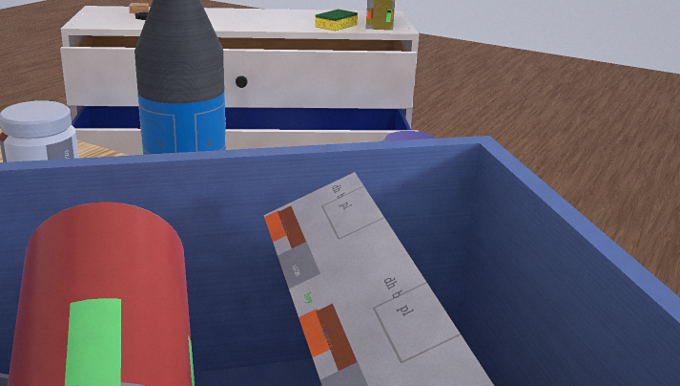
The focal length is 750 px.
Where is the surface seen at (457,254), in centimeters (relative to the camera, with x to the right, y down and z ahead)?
(8.6, 4.5, 55.5)

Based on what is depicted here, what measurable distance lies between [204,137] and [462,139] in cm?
24.1

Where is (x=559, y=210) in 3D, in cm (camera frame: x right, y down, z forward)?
(12.4, 1.0, 42.8)

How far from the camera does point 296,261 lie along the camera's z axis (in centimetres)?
40.1

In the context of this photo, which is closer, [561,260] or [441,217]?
[561,260]

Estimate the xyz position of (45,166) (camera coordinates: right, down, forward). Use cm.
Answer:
(-18.0, -1.6, 45.4)

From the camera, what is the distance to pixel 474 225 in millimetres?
537

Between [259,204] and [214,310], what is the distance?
0.086 meters

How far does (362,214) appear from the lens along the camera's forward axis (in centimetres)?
41.5

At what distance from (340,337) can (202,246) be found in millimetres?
191

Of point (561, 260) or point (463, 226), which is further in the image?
point (463, 226)

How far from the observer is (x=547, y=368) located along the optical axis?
44.7 centimetres

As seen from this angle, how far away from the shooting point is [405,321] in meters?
0.330

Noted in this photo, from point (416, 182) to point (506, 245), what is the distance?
0.248 feet

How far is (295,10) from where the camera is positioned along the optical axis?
2020 millimetres

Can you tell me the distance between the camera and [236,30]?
1798mm

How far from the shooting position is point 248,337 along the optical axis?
1.775 feet

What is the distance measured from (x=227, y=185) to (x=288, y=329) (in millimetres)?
125

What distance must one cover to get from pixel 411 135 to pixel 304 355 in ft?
0.675

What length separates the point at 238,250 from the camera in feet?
1.670
